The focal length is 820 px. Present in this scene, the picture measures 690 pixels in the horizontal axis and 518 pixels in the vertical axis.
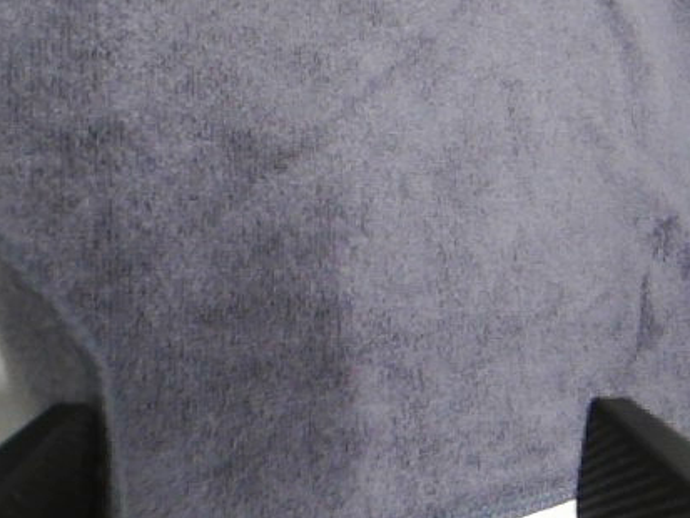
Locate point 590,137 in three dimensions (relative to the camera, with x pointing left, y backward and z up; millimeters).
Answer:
(-80, -268, 39)

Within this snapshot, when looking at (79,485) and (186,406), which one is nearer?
(79,485)

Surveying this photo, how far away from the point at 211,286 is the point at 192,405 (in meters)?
0.025

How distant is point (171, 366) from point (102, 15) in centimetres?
7.2

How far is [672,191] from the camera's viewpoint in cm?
29.9

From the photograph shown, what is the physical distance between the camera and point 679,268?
0.294 meters

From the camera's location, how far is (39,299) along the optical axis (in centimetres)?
15.1

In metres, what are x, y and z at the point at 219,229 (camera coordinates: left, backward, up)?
(0.027, -0.176, 0.006)

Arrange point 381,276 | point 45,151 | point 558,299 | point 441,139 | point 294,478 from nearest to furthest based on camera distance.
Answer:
1. point 45,151
2. point 294,478
3. point 381,276
4. point 441,139
5. point 558,299

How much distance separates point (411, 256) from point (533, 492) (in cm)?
7.7

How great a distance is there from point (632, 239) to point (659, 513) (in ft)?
0.631

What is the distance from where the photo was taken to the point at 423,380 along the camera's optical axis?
21.0 cm

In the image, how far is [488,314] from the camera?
0.747 ft

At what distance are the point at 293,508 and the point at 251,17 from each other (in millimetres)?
111

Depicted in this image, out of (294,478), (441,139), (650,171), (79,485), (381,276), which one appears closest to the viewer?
(79,485)

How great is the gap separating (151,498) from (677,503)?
4.03 inches

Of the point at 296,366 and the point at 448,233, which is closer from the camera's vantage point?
the point at 296,366

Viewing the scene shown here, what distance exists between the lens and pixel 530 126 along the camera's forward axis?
250 mm

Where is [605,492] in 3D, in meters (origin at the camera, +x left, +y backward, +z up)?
(-0.035, -0.112, -0.031)

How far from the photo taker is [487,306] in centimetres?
22.8

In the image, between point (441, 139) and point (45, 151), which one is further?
point (441, 139)

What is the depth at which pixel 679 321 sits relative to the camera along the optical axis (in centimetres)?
29.0

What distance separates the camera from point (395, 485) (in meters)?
0.200
